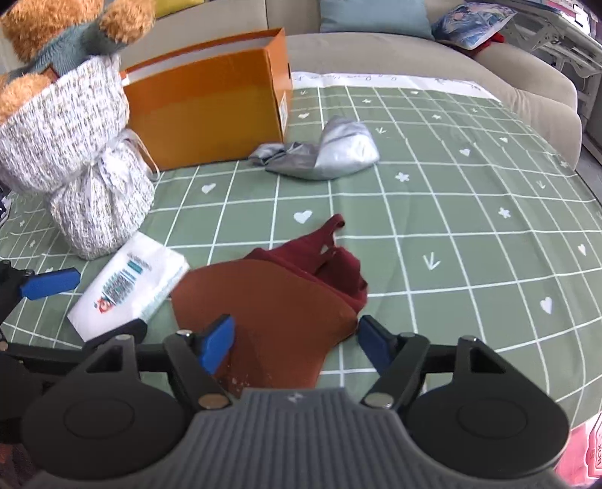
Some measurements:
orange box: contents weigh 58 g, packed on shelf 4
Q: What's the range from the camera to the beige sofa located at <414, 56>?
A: 54.3 cm
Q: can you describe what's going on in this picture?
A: a black gripper with blue pads is reaching over a table with a green checked cloth. on it are a brown and dark red piece of material, a white packet, a crumpled silvery item, an orange box and a teddy bear in a speckled wrap. a beige sofa with cushions sits behind the table.
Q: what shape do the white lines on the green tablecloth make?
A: they cross to make a grid of squares.
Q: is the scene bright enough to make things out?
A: yes, it's evenly lit and the objects on the table are easy to see.
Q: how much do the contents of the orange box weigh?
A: 58 g
